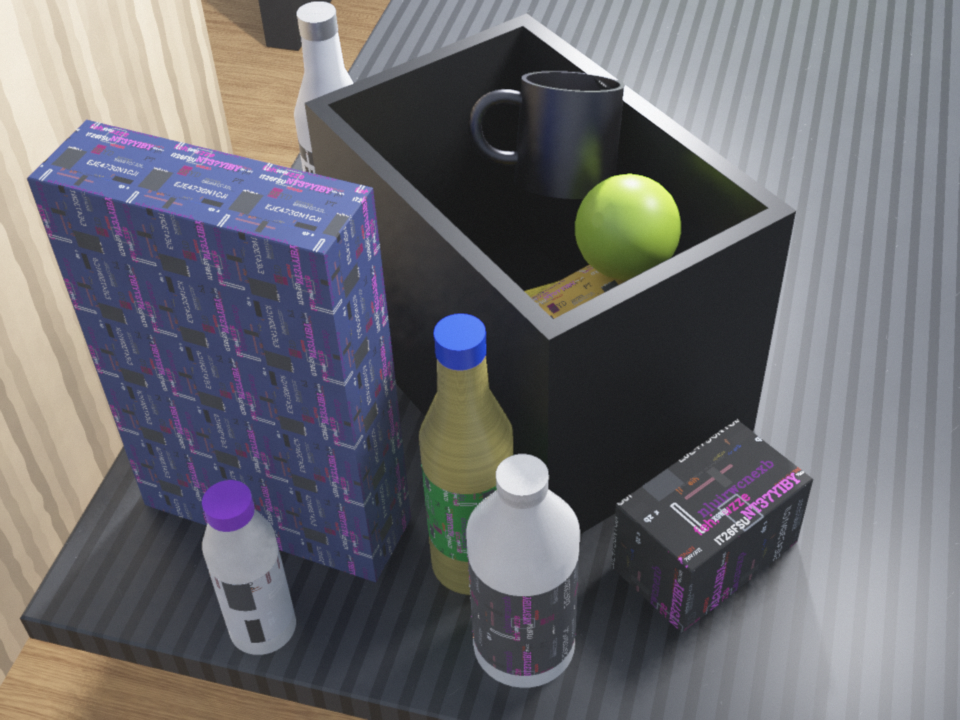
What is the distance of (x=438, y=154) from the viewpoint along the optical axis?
1.026 metres

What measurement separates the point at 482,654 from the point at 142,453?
28.0 cm

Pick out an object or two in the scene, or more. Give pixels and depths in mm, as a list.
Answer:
- bottle [246, 570]: 798 mm

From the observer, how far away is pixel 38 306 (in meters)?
1.485

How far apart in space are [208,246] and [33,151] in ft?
2.640

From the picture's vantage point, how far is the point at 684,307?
0.824 meters

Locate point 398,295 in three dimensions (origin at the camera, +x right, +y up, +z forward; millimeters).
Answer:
(-60, 48, 942)

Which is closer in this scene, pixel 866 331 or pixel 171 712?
pixel 866 331

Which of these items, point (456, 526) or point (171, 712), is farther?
point (171, 712)

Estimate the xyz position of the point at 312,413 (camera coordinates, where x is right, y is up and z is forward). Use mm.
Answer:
(-103, -33, 789)

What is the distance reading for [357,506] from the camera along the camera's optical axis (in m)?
0.844

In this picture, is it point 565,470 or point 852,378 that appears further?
point 852,378

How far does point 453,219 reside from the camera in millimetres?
1083

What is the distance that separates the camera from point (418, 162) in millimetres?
1019

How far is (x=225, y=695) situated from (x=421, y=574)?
2.358ft

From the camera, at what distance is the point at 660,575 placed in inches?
33.59

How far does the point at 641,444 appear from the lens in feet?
2.955

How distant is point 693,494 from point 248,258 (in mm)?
343
